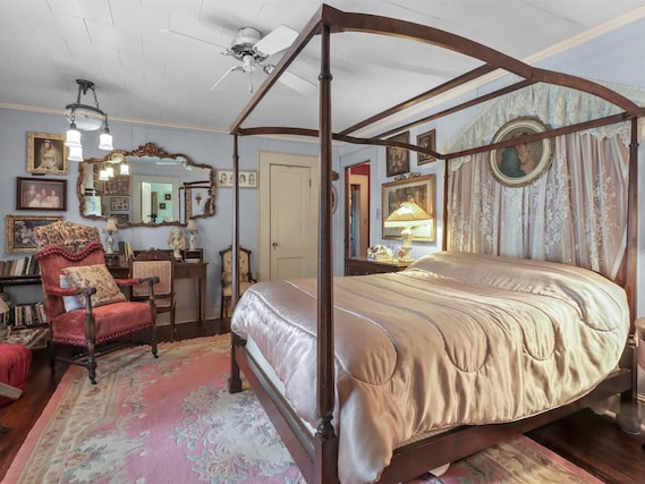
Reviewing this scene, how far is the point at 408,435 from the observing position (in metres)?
1.26

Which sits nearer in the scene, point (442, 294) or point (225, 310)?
point (442, 294)

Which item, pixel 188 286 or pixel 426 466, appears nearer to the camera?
pixel 426 466

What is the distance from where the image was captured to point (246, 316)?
84.9 inches

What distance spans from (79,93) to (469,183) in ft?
11.9

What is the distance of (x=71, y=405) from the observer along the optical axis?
2310 mm

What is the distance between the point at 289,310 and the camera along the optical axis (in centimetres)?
175

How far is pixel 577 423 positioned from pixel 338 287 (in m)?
1.68

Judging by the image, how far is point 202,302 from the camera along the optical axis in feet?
14.1

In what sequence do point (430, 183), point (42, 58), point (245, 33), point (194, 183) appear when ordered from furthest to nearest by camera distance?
point (194, 183)
point (430, 183)
point (42, 58)
point (245, 33)

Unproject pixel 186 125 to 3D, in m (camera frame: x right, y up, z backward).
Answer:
(-1.71, 1.47, -4.44)

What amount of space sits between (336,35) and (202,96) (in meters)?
1.71

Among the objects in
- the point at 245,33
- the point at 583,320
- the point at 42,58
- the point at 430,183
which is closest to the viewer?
the point at 583,320

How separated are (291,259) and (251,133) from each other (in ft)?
9.66

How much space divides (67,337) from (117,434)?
1.23m

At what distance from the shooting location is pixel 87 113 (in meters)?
2.86

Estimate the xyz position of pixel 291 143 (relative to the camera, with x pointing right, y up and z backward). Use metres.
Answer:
(-0.44, 1.43, -5.11)

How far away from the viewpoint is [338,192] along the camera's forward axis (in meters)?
5.42

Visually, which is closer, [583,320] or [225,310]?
[583,320]

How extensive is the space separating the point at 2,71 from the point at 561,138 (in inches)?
174

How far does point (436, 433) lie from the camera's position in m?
1.43

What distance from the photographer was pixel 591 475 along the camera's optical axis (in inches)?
65.4

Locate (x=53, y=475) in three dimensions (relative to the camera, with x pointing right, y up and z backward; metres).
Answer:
(-1.25, -1.09, -1.65)
